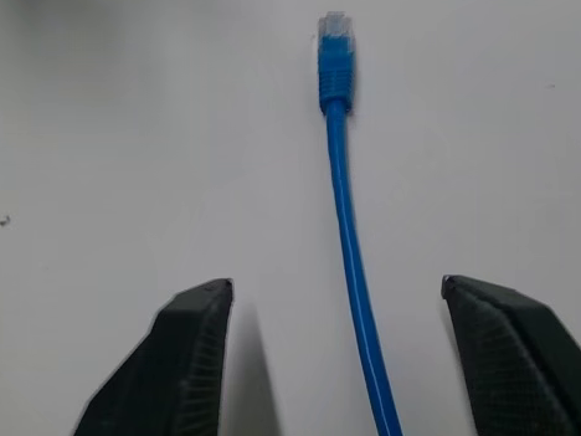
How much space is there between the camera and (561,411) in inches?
2.37

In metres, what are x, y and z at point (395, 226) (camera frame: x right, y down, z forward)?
(0.026, 0.002, 0.123)

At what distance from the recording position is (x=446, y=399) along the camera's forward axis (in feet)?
0.316

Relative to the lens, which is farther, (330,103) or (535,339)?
(330,103)

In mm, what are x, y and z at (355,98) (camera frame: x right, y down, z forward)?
(20, -36, 151)

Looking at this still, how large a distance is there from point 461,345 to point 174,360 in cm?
5.3

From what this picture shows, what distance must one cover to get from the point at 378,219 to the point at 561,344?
2.42 inches

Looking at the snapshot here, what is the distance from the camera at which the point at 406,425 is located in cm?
9.5

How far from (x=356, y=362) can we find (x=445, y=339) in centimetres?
1.9

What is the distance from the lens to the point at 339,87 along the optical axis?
5.61 inches

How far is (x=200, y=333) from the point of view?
0.073 metres

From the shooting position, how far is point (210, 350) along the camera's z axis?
0.254 feet

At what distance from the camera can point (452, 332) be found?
104 millimetres

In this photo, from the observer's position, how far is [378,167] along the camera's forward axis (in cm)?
13.5

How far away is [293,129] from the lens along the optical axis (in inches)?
5.72

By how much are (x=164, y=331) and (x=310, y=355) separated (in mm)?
42

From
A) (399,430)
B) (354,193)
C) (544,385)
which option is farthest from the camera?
(354,193)

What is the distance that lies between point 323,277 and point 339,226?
0.014 metres

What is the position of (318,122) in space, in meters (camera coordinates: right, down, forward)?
(0.008, -0.028, 0.146)

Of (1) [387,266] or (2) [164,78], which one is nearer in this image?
(1) [387,266]

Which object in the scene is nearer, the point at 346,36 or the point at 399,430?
the point at 399,430

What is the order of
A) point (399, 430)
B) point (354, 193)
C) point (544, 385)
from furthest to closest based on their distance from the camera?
point (354, 193) > point (399, 430) > point (544, 385)

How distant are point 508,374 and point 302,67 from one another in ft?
0.381
